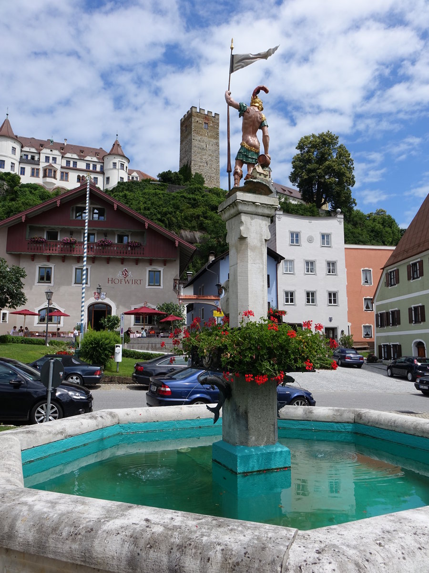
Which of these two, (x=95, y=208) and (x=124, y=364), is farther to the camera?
(x=95, y=208)

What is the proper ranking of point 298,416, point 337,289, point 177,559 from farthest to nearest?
point 337,289
point 298,416
point 177,559

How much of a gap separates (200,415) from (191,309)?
133 feet

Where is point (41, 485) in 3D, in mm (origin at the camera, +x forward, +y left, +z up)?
(5102, 1967, -2260)

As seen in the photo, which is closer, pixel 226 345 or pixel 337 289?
pixel 226 345

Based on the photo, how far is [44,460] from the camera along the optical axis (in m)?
5.71

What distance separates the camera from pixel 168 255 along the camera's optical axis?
37.1m

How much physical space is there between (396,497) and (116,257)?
33955mm

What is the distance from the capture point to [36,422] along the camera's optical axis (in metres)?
9.77

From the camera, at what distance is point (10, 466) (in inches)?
158

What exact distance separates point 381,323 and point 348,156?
35.3 meters

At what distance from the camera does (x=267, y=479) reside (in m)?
5.54

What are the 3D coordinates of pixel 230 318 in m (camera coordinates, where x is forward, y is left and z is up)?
(6.68, -0.25, -0.47)

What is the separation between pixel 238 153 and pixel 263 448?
4.82m

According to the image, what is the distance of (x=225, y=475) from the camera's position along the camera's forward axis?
5.66 m

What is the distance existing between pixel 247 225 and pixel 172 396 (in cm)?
578

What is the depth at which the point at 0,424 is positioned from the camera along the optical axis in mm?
9914

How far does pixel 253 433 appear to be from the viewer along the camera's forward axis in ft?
19.2

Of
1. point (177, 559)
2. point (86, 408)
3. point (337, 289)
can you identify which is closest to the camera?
point (177, 559)

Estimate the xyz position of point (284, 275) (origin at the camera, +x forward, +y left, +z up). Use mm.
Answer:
(44938, -7001, 1123)

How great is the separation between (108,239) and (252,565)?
36.2 metres

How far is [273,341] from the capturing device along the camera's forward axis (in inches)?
213

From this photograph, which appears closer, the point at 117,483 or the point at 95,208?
the point at 117,483
